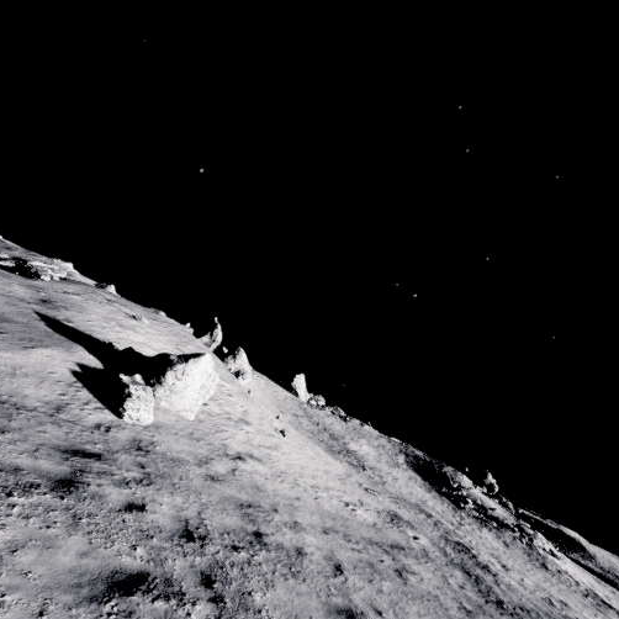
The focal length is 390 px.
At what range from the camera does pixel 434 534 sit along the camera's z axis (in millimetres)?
21157

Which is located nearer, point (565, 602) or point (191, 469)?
point (191, 469)

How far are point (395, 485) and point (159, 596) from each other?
3411 cm

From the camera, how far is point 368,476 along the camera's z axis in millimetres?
30796

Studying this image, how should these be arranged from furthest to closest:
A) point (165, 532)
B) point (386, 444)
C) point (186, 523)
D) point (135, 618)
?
point (386, 444) → point (186, 523) → point (165, 532) → point (135, 618)

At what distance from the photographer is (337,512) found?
1461 centimetres

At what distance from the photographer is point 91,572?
4.22 m

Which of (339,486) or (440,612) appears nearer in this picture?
(440,612)

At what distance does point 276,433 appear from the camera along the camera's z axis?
21238 mm

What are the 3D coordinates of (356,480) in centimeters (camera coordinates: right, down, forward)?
(286, 1044, 2318)

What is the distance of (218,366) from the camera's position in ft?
86.7

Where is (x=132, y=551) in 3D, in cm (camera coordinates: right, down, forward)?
(-239, 330, 512)

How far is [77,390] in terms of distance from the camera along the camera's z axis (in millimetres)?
10899

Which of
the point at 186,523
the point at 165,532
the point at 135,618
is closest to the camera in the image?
the point at 135,618

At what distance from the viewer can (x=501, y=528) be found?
38903 mm

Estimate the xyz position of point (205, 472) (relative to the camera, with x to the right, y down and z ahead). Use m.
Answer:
(-2.92, 4.65, 10.79)

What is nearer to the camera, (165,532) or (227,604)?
(227,604)

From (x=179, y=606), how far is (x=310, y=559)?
480 cm

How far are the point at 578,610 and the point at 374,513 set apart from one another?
15313 millimetres

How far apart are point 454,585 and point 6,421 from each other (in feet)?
47.1

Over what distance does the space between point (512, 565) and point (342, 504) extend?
18092mm

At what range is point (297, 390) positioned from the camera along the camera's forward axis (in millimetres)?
52545

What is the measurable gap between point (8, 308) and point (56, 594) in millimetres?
13853
